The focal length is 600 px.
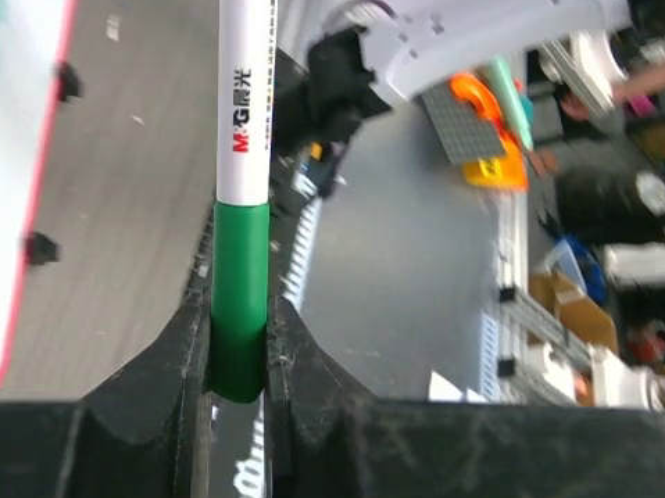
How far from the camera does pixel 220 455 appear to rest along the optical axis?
1.634ft

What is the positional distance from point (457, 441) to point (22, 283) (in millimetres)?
436

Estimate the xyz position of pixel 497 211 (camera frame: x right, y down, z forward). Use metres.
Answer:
(0.264, -0.062, 1.027)

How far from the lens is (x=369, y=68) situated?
532 millimetres

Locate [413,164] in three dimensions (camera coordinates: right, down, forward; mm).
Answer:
(108, -118, 856)

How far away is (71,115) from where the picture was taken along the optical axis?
0.47m

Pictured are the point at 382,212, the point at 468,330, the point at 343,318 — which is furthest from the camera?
the point at 468,330

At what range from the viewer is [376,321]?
0.71 meters

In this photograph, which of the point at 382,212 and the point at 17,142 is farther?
the point at 382,212

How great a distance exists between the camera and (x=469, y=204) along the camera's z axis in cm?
95.5

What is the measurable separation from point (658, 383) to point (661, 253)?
10.688ft

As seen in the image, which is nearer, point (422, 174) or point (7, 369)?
point (7, 369)

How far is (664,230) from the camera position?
3.53 m

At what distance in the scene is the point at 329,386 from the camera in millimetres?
88

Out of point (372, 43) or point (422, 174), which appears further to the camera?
point (422, 174)

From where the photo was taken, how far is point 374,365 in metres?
0.68

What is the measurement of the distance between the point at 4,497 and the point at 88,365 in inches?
17.33

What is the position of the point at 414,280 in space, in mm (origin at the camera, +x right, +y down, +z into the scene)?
(100, 40, 788)

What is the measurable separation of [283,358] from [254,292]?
0.03 m

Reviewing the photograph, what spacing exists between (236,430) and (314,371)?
1.487 ft

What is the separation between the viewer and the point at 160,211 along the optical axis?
51.3 centimetres

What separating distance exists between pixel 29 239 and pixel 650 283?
4217 mm

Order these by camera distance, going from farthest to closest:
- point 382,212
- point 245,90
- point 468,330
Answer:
1. point 468,330
2. point 382,212
3. point 245,90
